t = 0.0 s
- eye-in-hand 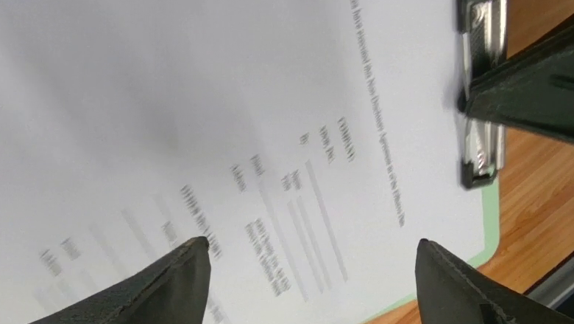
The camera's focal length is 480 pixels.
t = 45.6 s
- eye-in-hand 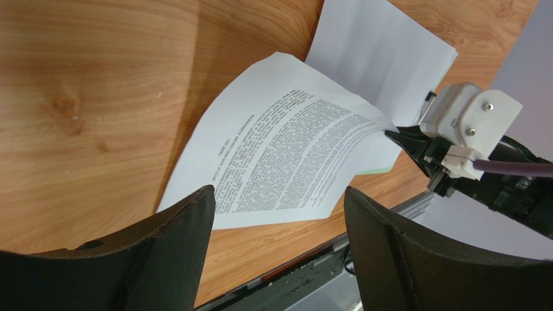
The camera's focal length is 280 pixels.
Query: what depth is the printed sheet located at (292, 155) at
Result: about 32cm
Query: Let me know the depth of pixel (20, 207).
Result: about 18cm
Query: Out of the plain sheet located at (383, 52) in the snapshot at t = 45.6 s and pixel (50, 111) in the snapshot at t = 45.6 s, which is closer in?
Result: pixel (50, 111) in the snapshot at t = 45.6 s
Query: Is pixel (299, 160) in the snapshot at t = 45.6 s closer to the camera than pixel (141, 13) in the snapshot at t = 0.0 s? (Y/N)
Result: N
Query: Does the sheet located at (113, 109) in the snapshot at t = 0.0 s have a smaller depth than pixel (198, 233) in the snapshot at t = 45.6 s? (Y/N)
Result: N
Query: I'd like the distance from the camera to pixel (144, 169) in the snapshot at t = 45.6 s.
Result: about 22cm
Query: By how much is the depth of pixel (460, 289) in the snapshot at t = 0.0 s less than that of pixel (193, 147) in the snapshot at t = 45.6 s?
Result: 14cm
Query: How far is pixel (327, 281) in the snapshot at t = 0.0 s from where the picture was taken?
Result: about 26cm
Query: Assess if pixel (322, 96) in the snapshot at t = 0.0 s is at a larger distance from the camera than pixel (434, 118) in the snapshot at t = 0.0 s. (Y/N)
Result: N
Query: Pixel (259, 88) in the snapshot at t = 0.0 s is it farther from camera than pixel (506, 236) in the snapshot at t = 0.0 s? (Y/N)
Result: N
